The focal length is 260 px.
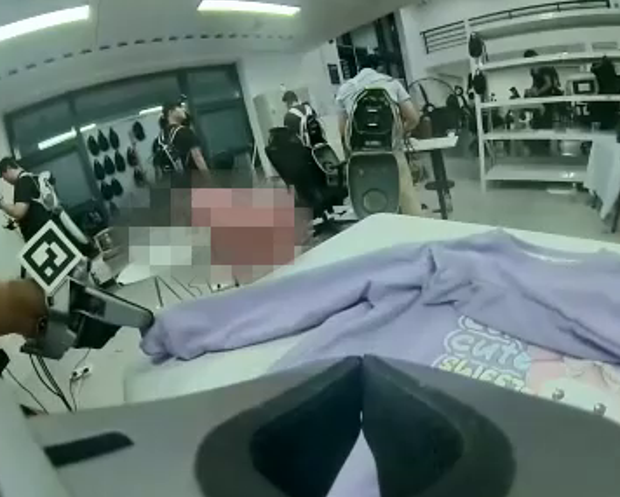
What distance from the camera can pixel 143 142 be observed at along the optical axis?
3.462 metres

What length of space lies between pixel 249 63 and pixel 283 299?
4803mm

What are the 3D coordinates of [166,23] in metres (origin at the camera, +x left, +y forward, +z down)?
(1.906, 2.487, -2.672)

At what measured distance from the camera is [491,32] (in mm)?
1832

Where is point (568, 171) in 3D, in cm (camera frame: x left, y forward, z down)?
(-283.7, 198.6, -82.8)

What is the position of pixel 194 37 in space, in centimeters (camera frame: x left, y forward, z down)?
(183.3, 313.7, -300.4)

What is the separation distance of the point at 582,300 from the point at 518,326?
9.2 cm

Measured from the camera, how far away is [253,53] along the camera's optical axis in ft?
12.633

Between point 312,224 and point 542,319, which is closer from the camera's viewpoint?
point 542,319

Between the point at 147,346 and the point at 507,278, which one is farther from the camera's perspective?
the point at 147,346

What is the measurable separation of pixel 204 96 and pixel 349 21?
2646 millimetres

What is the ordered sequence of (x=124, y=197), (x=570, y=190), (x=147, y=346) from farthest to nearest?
(x=124, y=197), (x=570, y=190), (x=147, y=346)

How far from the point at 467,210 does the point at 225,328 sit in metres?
2.626

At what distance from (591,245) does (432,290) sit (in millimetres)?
282

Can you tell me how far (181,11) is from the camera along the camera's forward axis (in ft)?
7.668

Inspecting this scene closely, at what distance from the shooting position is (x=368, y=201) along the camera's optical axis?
1.594 meters

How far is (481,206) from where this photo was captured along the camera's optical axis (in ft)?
7.499

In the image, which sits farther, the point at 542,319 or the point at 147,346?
the point at 147,346

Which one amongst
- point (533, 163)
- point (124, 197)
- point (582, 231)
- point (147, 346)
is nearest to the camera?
point (147, 346)

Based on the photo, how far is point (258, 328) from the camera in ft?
1.202

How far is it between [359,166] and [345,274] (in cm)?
129.3

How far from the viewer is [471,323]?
249 millimetres

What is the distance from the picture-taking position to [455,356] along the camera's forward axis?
0.726ft
